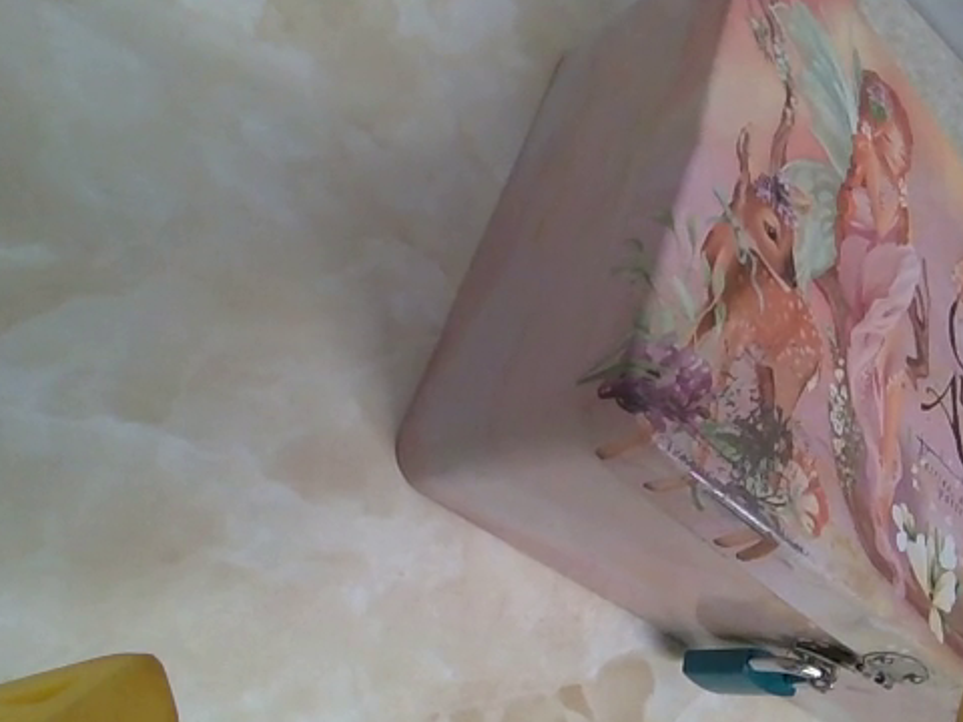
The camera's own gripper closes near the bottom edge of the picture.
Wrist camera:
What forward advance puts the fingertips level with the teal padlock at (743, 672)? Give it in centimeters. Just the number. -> 10.2
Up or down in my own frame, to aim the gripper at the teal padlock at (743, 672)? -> down
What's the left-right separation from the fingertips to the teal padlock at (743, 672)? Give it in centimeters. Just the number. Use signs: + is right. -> 5.2
